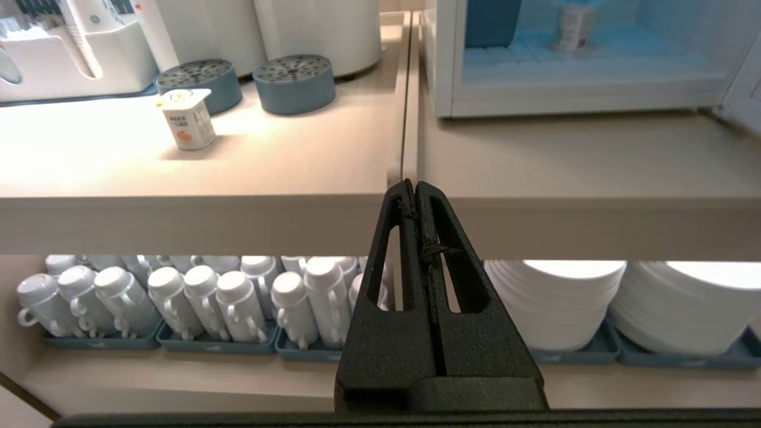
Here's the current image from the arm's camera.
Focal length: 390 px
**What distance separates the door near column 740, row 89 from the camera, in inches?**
about 17.0 inches

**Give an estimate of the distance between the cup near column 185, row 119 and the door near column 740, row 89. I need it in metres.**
about 0.646 metres

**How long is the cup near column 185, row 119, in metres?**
about 0.079 metres

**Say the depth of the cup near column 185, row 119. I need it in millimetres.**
about 476 millimetres

